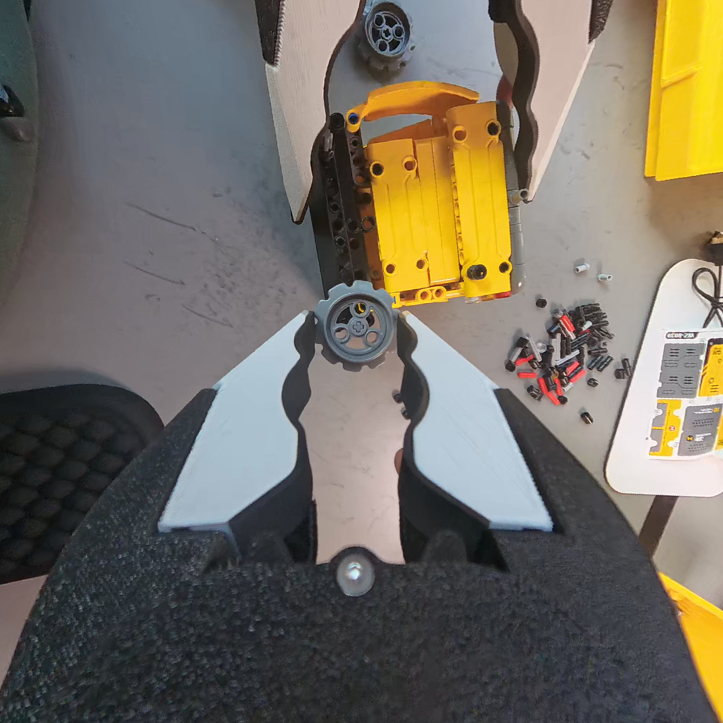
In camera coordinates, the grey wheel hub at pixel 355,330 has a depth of 15.0 cm.
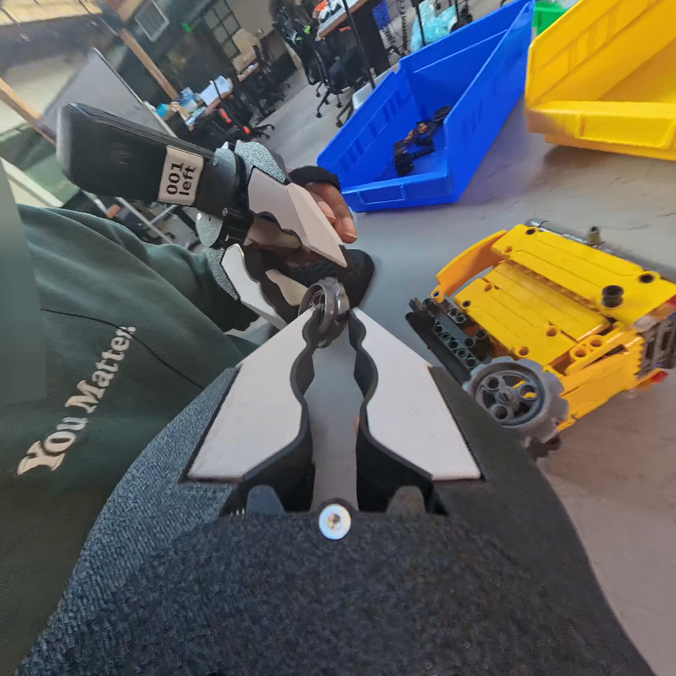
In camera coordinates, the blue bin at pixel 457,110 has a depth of 30.5 cm.
